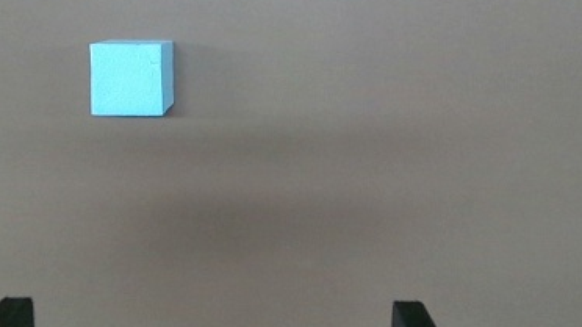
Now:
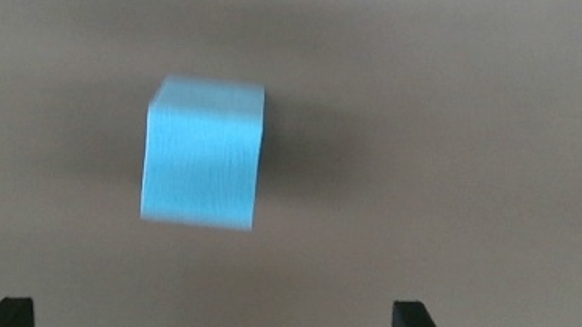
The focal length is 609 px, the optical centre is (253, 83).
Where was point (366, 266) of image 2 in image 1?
[262, 161]
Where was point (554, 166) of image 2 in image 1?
[377, 72]
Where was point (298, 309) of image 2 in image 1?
[220, 200]
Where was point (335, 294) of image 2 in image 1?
[244, 186]
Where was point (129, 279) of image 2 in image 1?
[99, 190]
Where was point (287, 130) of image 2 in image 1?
[192, 67]
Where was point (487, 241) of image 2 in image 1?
[343, 133]
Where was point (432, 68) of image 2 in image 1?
[280, 12]
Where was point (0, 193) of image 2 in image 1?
[6, 135]
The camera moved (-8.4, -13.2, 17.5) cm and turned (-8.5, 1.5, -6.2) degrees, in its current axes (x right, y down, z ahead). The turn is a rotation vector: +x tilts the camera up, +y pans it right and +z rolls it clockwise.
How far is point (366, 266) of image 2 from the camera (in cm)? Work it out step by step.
Same point in image 1: (262, 161)
Lens distortion: small
Without the rotation = (262, 161) rotated by (8.5, -1.5, 6.2) degrees = (243, 70)
Disparity in y = 70 - 266 = -196 px
Pixels from centre = 70 - 83 = -13 px
Depth = (focal length * move down - pixels from centre * move ahead) / disparity = (609 * (-13.2) - (-13) * 17.5) / (-196) = (-8038.8 - (-227.5)) / (-196) = -7811.3 / (-196) = 39.9 cm
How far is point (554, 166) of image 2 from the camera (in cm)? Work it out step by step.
Same point in image 1: (377, 72)
Lens distortion: small
Without the rotation = (377, 72) rotated by (8.5, -1.5, 6.2) degrees = (367, -6)
Disparity in x = 367 - 554 = -187 px
Pixels from centre = 367 - 253 = 114 px
Depth = (focal length * move right - pixels from centre * move ahead) / disparity = (609 * (-8.4) - 114 * 17.5) / (-187) = (-5115.6 - 1995) / (-187) = -7110.6 / (-187) = 38.0 cm
